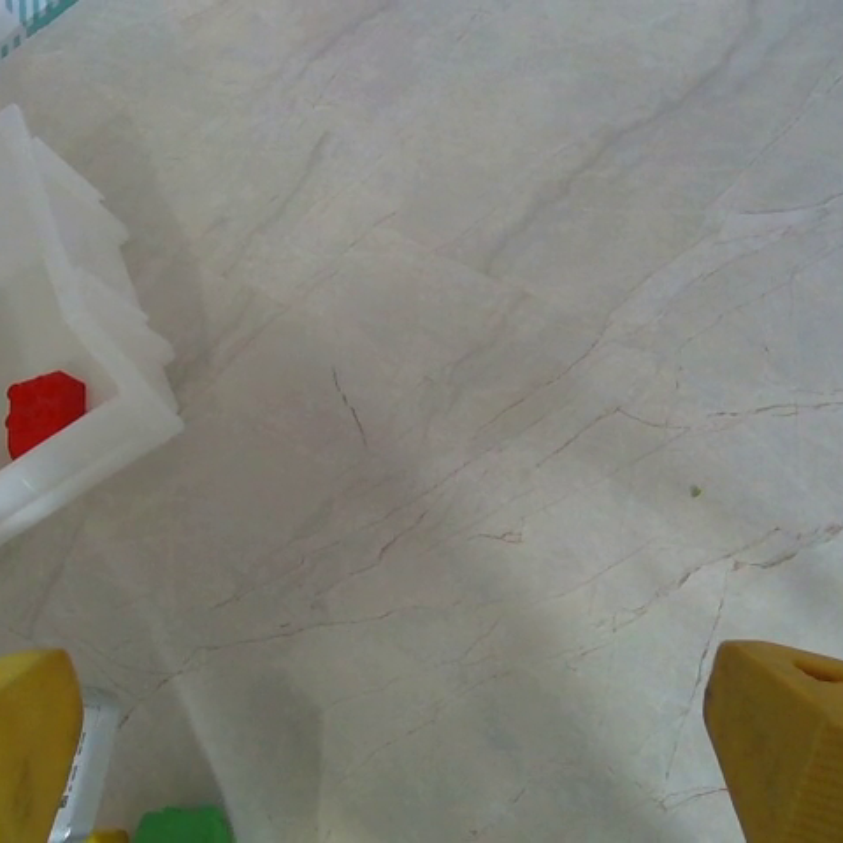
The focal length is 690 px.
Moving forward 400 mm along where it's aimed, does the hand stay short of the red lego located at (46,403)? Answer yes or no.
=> No
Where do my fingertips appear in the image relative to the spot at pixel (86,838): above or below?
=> Above
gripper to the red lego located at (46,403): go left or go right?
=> Left
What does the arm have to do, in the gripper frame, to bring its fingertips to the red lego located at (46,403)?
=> Left 168 mm, then down 69 mm, then forward 241 mm
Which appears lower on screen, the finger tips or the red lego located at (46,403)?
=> The finger tips
